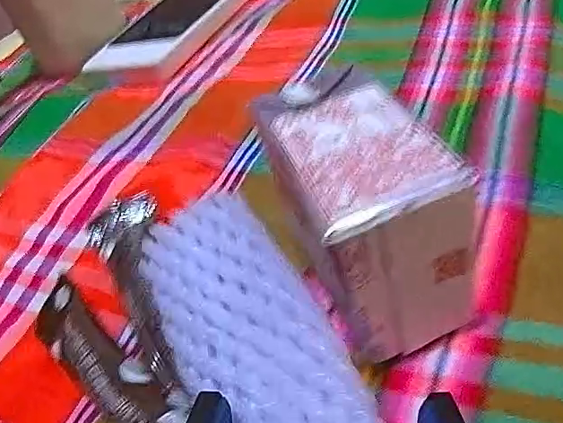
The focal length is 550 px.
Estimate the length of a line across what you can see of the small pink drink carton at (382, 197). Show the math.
True size ≈ 8.4 cm
Endpoints: (319, 74), (451, 332)
Apparent size = √((451 - 319)² + (332 - 74)²) = 290 px
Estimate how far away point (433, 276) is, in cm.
13.4
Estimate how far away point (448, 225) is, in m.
0.125
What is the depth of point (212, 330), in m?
0.134
